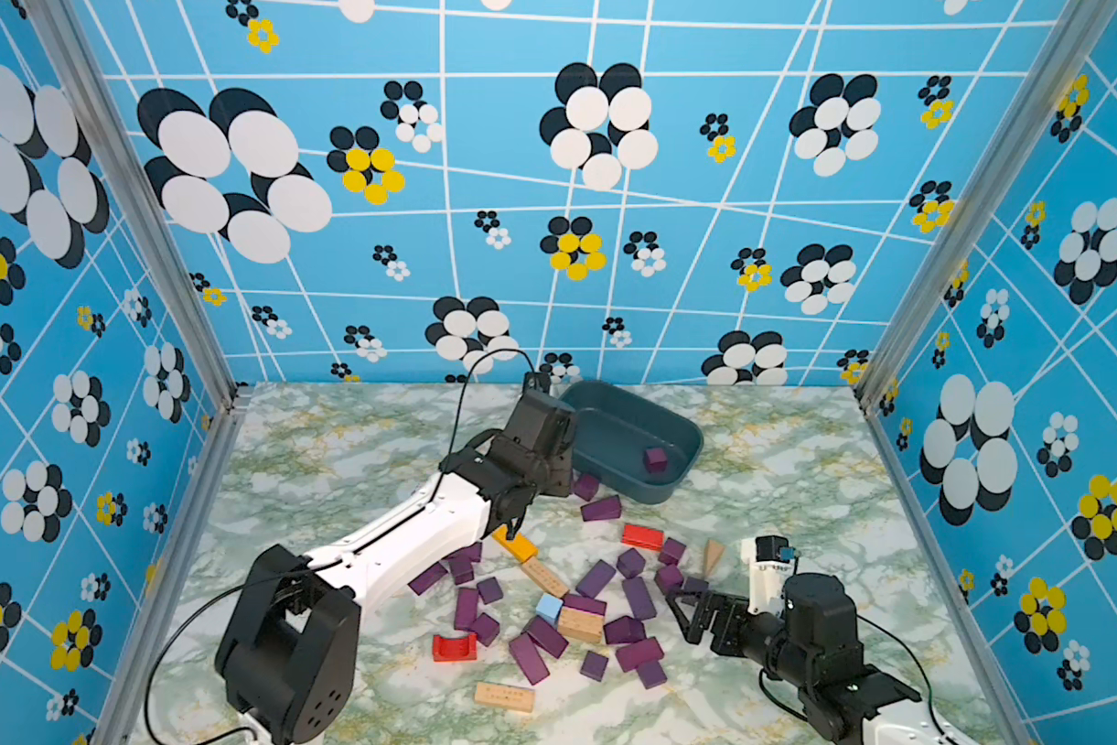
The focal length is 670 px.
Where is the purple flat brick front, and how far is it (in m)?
(629, 655), 0.917 m
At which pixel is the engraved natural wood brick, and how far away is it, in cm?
(541, 576), 98.0 cm
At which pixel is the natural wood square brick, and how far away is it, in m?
(574, 624), 0.918 m
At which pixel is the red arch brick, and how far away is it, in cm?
(444, 650), 89.8 cm
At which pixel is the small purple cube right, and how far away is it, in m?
(650, 674), 0.894 m
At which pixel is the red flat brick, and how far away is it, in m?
(649, 538), 1.014 m
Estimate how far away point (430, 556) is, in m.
0.584
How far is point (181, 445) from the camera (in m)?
1.160
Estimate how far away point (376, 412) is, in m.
1.210
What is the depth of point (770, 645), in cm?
73.5
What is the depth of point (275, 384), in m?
1.244
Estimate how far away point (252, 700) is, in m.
0.518
